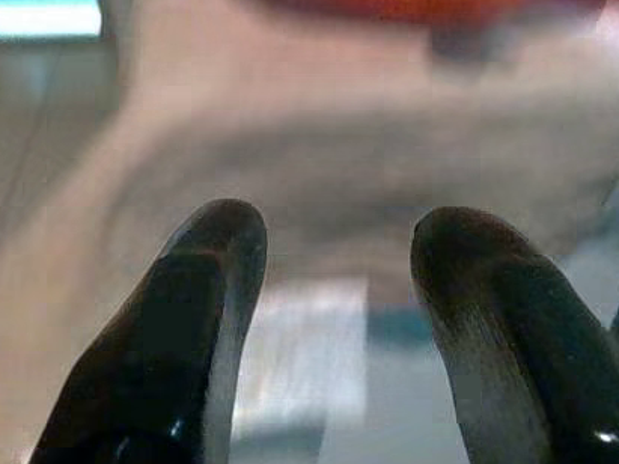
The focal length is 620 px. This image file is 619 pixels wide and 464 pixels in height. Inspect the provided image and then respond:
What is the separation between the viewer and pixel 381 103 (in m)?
0.211

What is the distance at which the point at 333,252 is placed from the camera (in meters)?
0.231

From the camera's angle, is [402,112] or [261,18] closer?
[402,112]

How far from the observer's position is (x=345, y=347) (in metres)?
0.260

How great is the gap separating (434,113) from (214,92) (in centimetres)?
7.7

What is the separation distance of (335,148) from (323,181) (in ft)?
0.042

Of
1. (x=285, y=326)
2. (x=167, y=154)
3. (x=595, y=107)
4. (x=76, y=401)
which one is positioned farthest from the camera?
(x=285, y=326)

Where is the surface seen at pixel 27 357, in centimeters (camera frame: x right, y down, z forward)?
(-8.8, 3.9, 19.0)

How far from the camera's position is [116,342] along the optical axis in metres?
0.065

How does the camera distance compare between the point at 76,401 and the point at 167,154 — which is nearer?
the point at 76,401

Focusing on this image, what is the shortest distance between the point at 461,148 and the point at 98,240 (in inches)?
4.97

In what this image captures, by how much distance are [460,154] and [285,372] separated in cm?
11.3

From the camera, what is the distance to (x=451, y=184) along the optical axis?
0.221 metres

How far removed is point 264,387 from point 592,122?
0.163m

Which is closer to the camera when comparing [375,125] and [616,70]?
[375,125]

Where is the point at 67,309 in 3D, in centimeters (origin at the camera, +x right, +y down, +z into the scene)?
(-7.7, 2.4, 19.3)

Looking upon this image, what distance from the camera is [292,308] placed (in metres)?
0.245

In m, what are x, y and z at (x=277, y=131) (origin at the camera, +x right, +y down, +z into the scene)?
(-0.010, -0.033, 0.197)

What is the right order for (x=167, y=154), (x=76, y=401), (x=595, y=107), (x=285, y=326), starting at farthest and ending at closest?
(x=285, y=326)
(x=595, y=107)
(x=167, y=154)
(x=76, y=401)

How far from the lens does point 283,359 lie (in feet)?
0.830

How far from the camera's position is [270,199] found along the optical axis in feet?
0.682

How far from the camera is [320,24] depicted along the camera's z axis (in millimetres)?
266

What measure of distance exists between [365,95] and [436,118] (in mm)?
26
